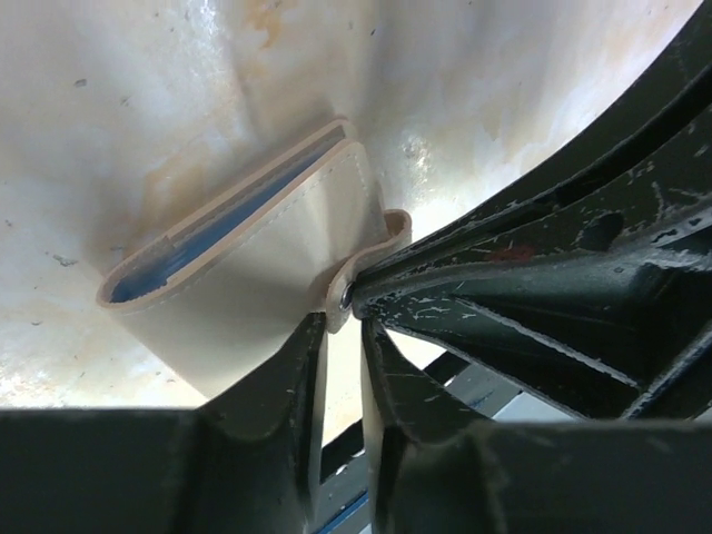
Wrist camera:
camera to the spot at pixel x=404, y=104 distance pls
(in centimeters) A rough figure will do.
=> 14 centimeters.
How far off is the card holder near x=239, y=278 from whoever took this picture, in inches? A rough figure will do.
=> 5 inches.
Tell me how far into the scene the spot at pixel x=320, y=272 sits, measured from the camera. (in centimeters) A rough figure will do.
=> 14 centimeters.
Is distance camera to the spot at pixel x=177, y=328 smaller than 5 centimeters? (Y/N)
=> N.
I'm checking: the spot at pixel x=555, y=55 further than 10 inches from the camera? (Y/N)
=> N.
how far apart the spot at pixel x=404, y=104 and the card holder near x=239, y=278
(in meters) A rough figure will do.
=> 0.07 meters.
